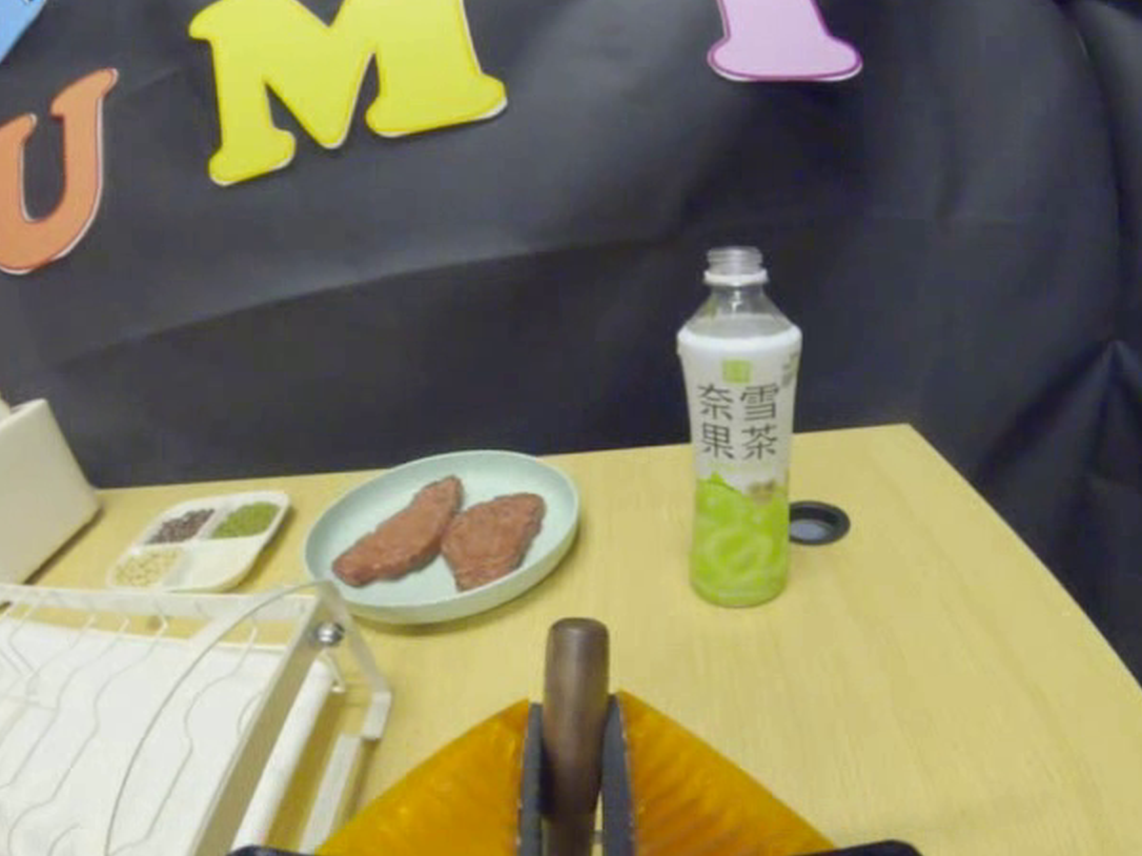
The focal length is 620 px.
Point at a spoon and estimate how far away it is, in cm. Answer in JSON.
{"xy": [576, 696], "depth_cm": 12.5}
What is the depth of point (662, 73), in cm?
45.7
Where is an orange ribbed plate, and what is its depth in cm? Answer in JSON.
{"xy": [702, 807], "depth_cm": 9.3}
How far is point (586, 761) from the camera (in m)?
0.120
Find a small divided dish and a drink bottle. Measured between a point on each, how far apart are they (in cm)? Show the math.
Small divided dish: at (206, 538), depth ≈ 45.8 cm
Drink bottle: at (738, 428), depth ≈ 26.8 cm
Offset across the image ≈ 40.1 cm
Depth offset = 45.8 - 26.8 = 19.0 cm
Distance = √(offset across the image² + depth offset²) = √(40.1² + 19.0²) = 44.4 cm
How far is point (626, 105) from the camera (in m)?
0.476
